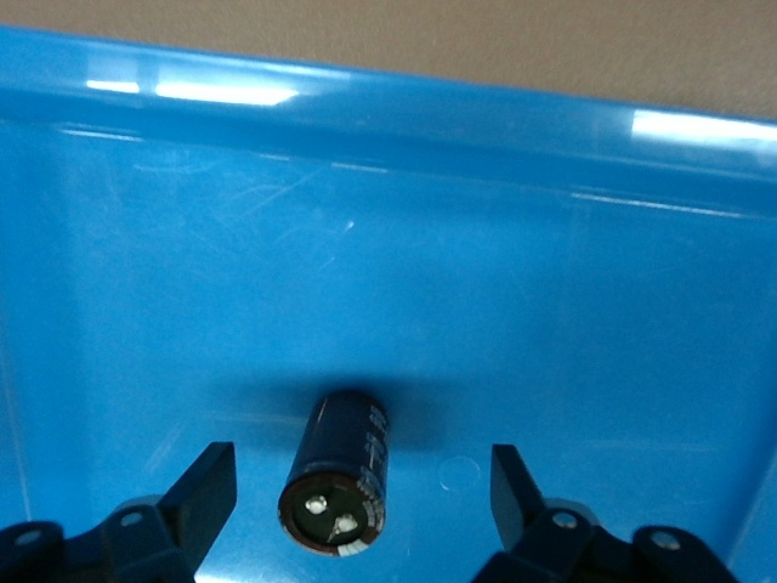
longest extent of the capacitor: 5.2cm
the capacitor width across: 2.8cm
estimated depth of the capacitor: 12.6cm
